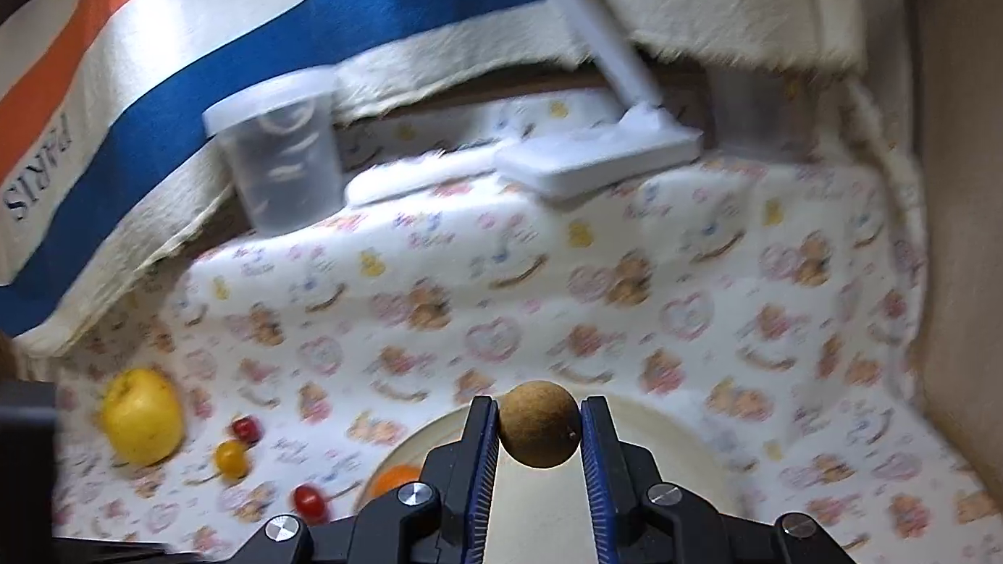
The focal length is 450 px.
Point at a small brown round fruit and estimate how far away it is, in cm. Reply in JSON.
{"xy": [539, 433], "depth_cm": 11.2}
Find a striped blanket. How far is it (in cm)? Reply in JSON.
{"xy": [249, 22], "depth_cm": 25.6}
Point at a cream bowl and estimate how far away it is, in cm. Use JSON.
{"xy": [691, 436], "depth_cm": 22.4}
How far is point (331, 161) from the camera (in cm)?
28.6
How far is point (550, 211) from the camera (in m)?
0.259
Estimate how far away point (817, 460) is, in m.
0.247
